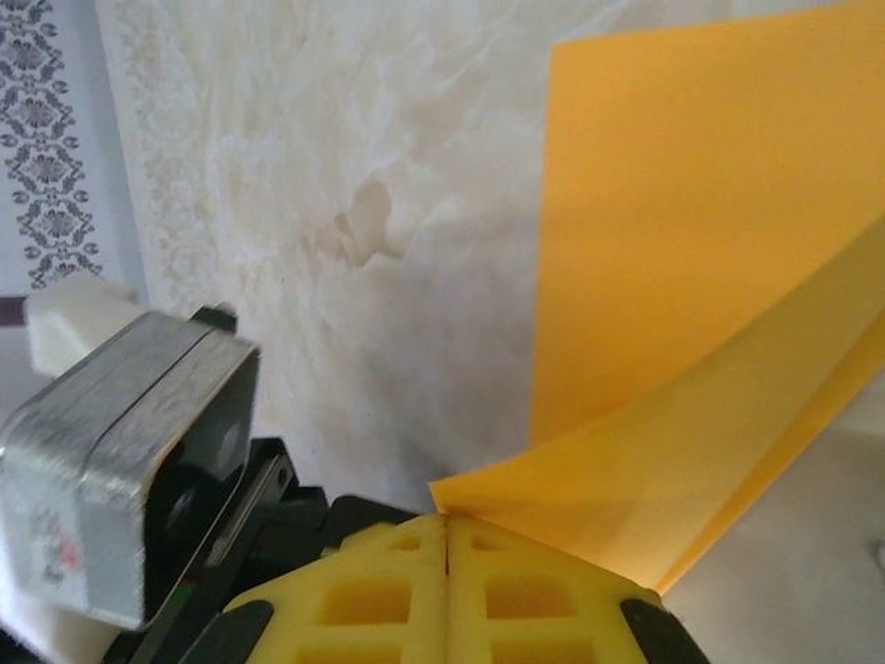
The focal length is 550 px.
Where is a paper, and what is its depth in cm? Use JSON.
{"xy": [711, 273], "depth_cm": 9.0}
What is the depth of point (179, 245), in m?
0.43
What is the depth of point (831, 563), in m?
0.09
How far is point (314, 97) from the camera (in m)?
0.20
